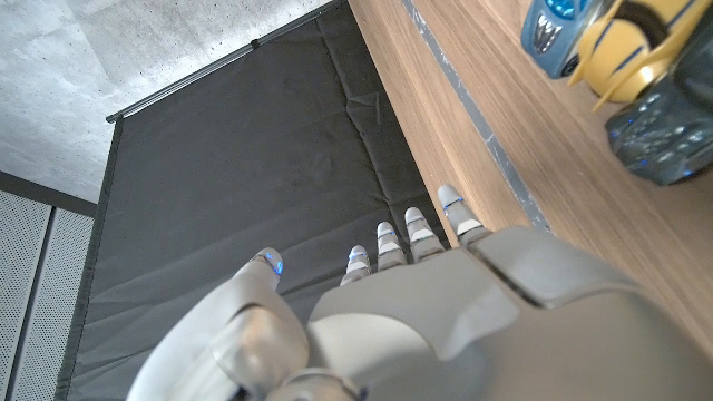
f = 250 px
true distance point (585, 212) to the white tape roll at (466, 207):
Can't see any white tape roll
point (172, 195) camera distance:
68.1 centimetres
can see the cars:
True
